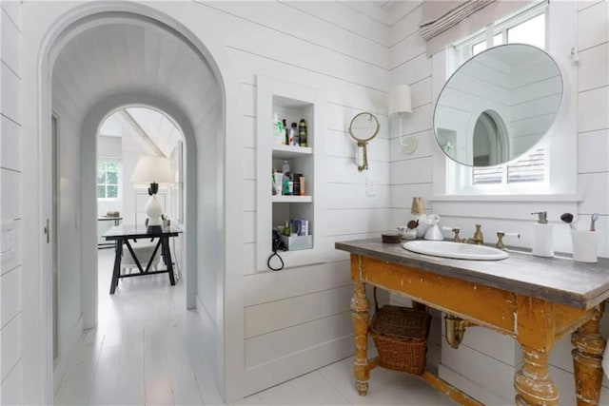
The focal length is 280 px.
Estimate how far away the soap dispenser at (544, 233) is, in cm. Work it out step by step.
Endpoints: (541, 210), (543, 256)
Actual size ≈ 20.9 cm
Size in the image = sqrt((543 - 541)^2 + (256 - 210)^2) = 46 px
Distance = focal length * actual size / size in the image = 280 * 20.9 / 46 = 127.2 cm
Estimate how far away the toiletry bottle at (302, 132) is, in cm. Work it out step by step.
Endpoints: (303, 118), (303, 146)
Actual size ≈ 19.1 cm
Size in the image = 146 - 118 = 28 px
Distance = focal length * actual size / size in the image = 280 * 19.1 / 28 = 191.0 cm
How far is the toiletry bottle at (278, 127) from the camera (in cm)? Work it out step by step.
Endpoints: (277, 112), (278, 143)
Actual size ≈ 19.8 cm
Size in the image = sqrt((278 - 277)^2 + (143 - 112)^2) = 31 px
Distance = focal length * actual size / size in the image = 280 * 19.8 / 31 = 178.8 cm
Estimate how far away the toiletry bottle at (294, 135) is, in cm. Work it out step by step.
Endpoints: (293, 122), (294, 145)
Actual size ≈ 15.9 cm
Size in the image = sqrt((294 - 293)^2 + (145 - 122)^2) = 23 px
Distance = focal length * actual size / size in the image = 280 * 15.9 / 23 = 193.6 cm
